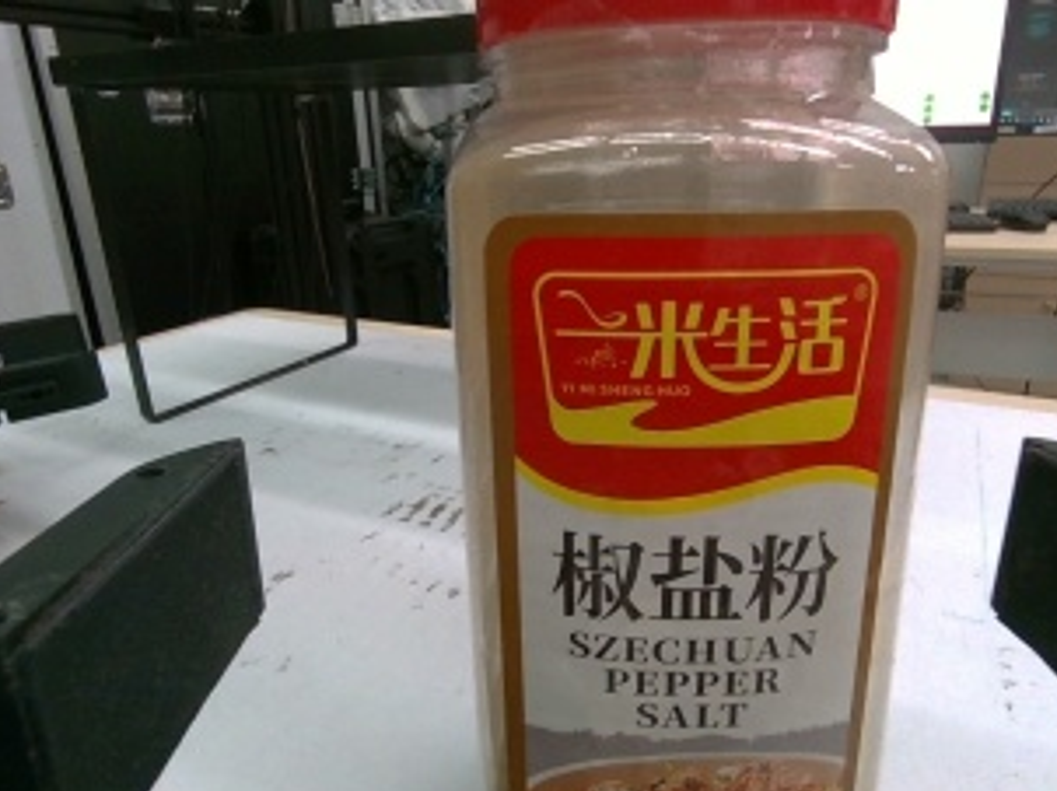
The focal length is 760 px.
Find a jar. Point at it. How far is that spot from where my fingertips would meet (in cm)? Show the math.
Where the fingertips would meet: pixel (615, 476), depth ≈ 11.2 cm
Jar: pixel (698, 201), depth ≈ 9.3 cm
Forward = object depth - fingertip depth = 9.3 - 11.2 = -1.9 cm
Right of the fingertips ≈ 0.9 cm
Down from the fingertips ≈ -3.5 cm
Distance = √(forward² + right² + down²) = √((-1.9)² + 0.9² + (-3.5)²) = 4.1 cm
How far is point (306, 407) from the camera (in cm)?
51.3
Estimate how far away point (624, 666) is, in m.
0.113
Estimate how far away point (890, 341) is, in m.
0.101
